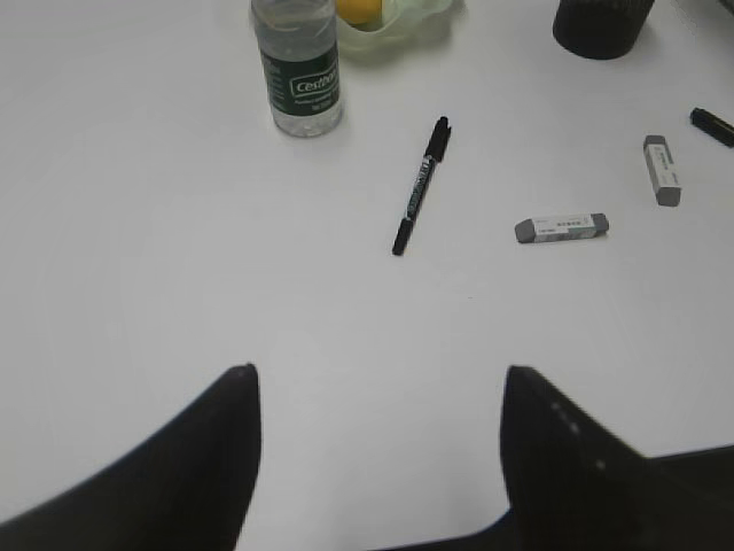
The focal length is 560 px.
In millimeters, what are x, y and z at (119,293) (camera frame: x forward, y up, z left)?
(386, -26, 168)

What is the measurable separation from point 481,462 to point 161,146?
1.116 ft

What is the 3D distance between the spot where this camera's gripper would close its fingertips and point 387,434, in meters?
0.228

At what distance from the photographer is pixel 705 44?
0.543 meters

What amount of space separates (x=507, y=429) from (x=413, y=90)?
0.429 metres

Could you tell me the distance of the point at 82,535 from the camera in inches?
2.47

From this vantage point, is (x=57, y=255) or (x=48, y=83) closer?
(x=57, y=255)

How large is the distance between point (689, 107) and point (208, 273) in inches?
16.80

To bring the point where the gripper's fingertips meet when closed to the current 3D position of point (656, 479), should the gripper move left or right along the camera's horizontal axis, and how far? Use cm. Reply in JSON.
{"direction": "right", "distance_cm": 3.7}

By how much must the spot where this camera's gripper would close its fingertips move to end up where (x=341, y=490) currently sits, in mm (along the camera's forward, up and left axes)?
(198, -101, 17)

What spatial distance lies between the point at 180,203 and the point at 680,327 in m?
0.363

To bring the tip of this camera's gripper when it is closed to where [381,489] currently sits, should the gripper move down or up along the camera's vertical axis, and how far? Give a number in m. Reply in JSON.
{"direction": "down", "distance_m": 0.100}

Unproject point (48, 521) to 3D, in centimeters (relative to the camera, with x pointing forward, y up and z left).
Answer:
(6.6, -3.1, 3.7)

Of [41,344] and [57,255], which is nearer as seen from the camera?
[41,344]

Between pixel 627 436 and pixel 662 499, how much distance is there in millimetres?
301

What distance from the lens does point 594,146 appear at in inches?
18.40

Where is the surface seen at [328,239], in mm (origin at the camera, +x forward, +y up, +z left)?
(413, 12, 29)

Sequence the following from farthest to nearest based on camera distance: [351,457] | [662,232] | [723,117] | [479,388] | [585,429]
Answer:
[723,117]
[662,232]
[479,388]
[351,457]
[585,429]

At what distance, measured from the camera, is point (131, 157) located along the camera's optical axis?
1.490 feet

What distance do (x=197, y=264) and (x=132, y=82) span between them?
0.693 feet

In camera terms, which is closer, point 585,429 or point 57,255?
point 585,429

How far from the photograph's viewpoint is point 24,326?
0.371 metres

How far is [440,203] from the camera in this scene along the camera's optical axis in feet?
1.417

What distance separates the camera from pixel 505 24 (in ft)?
1.826

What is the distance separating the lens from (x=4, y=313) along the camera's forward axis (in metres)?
0.376

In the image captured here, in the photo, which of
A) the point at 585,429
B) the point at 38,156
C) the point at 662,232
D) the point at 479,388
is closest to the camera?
the point at 585,429

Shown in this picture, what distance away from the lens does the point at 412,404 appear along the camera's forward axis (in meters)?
0.345
